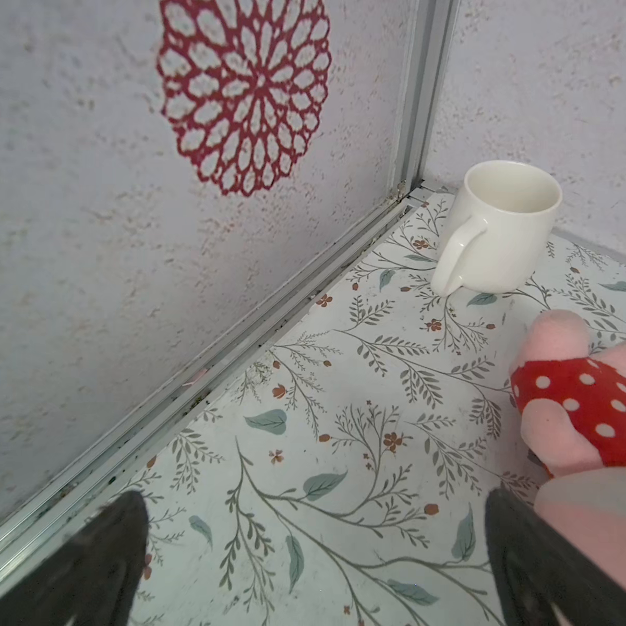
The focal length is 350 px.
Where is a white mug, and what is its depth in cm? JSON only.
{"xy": [501, 220], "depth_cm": 28.1}
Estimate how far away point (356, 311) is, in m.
0.336
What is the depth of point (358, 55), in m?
0.337
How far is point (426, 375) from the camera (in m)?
0.292
